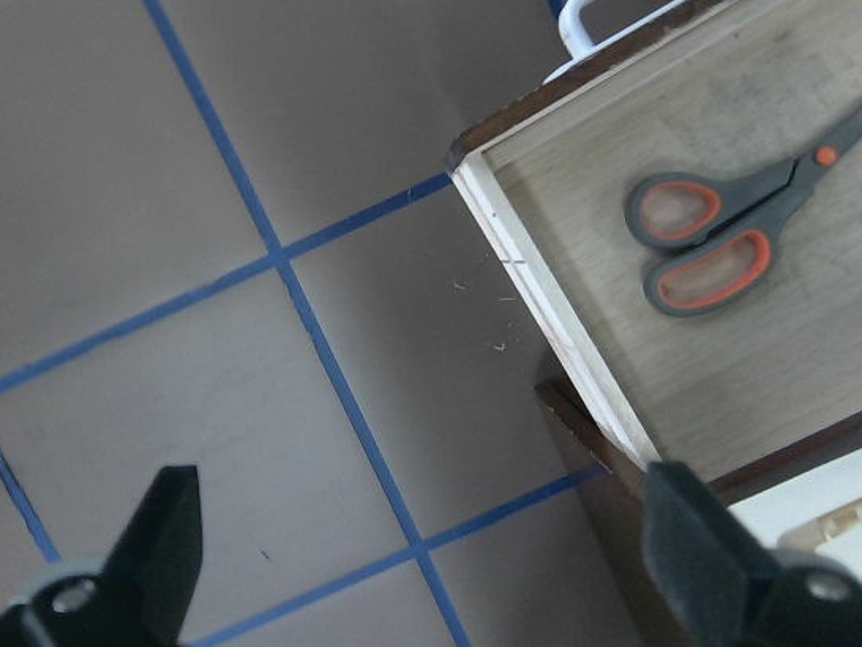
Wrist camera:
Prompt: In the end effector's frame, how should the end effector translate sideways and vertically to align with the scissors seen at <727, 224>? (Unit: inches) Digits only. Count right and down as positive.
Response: (7.1, -2.3)

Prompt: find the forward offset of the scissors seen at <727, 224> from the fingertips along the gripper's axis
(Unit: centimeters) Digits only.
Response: 23.0

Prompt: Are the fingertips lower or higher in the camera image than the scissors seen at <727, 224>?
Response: lower

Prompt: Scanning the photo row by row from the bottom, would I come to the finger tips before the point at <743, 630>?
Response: no

